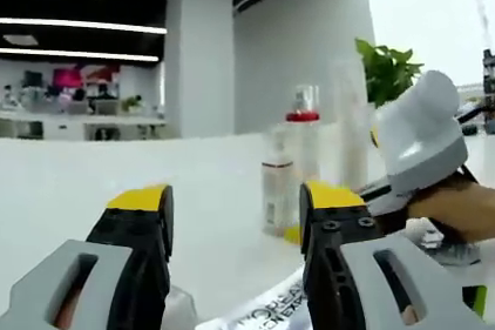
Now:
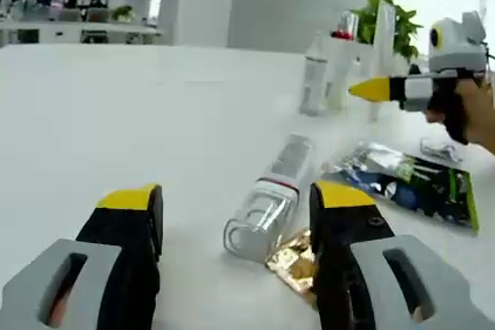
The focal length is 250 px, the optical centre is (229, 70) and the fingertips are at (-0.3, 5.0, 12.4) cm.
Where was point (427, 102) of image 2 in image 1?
[397, 209]
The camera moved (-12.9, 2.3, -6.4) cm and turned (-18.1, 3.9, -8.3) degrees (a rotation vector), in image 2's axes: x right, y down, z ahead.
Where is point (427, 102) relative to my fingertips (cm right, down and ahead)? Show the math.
Match in image 1: (397, 209)
Lens distortion: too large to triangulate
Depth ≈ 20.2 cm
Right of the camera ≈ 21.0 cm
Down from the camera ≈ 3.4 cm
Offset = (right, down, depth) - fingertips = (21.0, 3.4, 20.2) - (-0.3, 5.0, 12.4) = (21.3, -1.6, 7.8) cm
Between the fingers? no
